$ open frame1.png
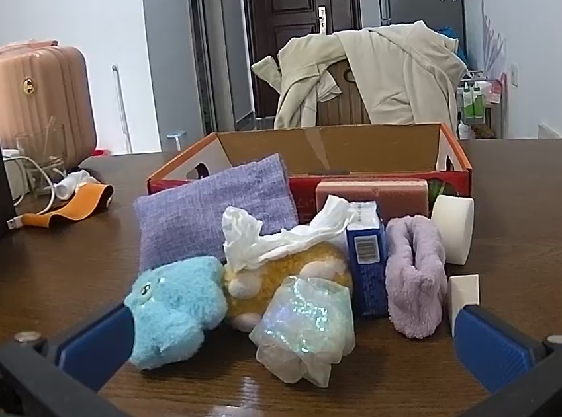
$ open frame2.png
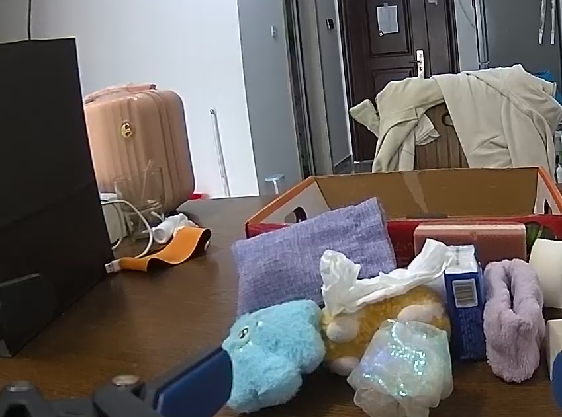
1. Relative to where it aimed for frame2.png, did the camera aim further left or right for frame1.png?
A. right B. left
A
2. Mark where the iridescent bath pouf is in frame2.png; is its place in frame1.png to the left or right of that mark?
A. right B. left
B
